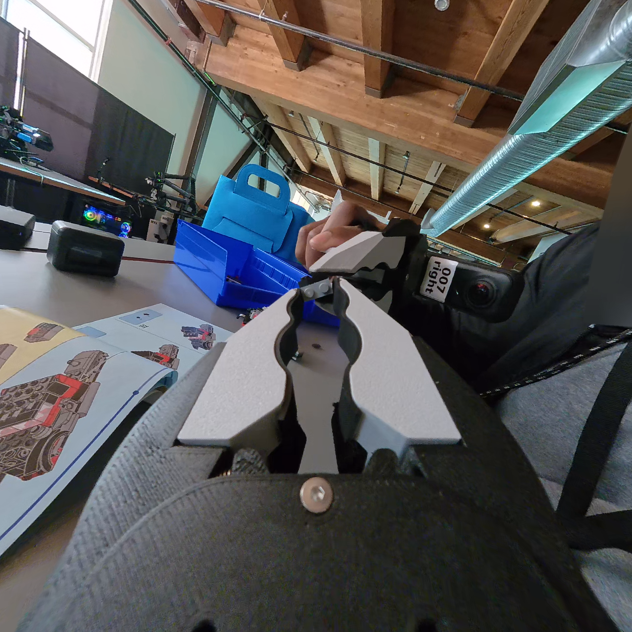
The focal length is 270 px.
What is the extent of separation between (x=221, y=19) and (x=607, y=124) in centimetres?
470.4

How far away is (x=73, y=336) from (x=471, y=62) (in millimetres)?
4180

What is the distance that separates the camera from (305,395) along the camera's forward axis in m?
0.321

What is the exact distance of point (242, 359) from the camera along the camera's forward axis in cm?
8.6

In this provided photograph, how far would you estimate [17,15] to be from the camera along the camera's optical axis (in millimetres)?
2516

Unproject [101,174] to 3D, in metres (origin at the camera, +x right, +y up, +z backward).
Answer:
(-2.859, 1.888, -3.541)

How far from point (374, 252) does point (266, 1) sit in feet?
13.582

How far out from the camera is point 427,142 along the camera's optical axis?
3.503 meters

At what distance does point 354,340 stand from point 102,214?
12.717 feet

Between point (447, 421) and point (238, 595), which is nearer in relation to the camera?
point (238, 595)

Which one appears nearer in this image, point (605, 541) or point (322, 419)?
point (605, 541)

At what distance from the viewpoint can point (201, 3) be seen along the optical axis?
10.862ft

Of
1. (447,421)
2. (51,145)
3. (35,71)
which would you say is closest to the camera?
(447,421)

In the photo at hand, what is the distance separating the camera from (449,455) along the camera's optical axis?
0.198ft

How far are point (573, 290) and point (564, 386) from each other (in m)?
0.114

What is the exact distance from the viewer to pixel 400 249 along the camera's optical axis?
21.1 centimetres

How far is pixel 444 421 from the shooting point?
67 mm

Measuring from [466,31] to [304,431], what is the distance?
3.911 metres

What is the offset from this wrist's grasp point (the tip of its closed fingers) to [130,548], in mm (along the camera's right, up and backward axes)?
(-31, -55, 109)

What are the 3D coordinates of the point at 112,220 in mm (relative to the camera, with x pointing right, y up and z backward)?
(-2288, 1069, -2976)

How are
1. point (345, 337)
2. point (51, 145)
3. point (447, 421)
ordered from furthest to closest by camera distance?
point (51, 145) > point (345, 337) > point (447, 421)

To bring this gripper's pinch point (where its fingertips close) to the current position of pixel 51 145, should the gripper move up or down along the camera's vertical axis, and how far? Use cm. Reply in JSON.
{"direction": "up", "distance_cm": 116.5}

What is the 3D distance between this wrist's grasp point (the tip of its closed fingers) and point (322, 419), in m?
0.186

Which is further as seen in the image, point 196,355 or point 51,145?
point 51,145

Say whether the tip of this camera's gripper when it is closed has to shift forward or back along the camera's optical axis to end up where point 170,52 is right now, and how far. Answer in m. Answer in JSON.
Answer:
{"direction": "forward", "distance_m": 3.681}

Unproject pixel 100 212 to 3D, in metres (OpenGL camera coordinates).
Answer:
(-2.402, 1.160, -2.961)

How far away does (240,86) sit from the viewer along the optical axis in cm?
402.1
